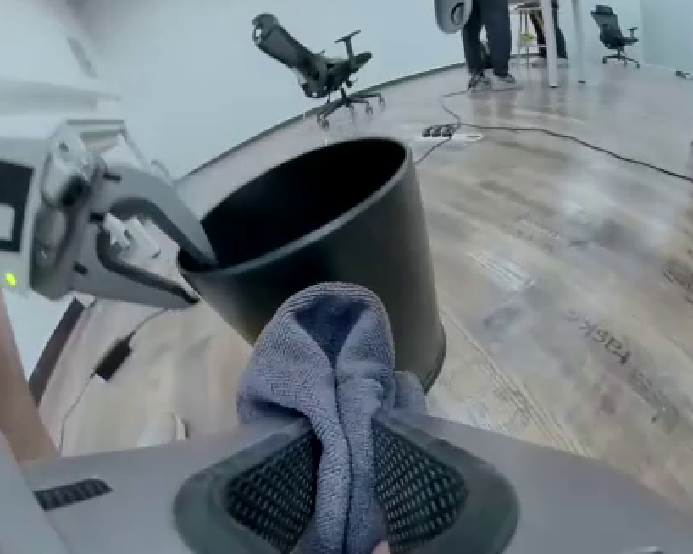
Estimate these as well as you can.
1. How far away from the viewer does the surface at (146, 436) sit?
about 0.317 m
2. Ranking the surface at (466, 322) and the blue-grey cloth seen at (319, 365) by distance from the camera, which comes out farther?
the surface at (466, 322)
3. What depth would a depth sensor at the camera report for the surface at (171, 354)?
about 0.516 m
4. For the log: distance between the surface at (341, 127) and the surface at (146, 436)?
about 1.998 m
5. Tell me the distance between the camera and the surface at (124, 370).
about 0.541 m
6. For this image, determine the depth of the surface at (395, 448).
about 0.079 m
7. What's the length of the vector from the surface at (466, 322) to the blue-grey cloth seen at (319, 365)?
about 0.303 m
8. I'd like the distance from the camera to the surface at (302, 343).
about 0.104 m
